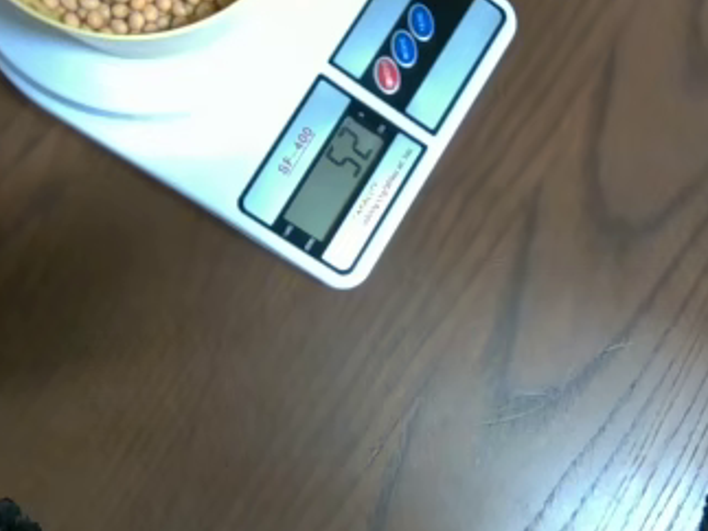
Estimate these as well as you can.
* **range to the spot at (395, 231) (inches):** 12.7
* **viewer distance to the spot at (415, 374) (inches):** 12.3
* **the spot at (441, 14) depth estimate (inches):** 12.5
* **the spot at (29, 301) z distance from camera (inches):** 12.0
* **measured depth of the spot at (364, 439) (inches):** 12.1
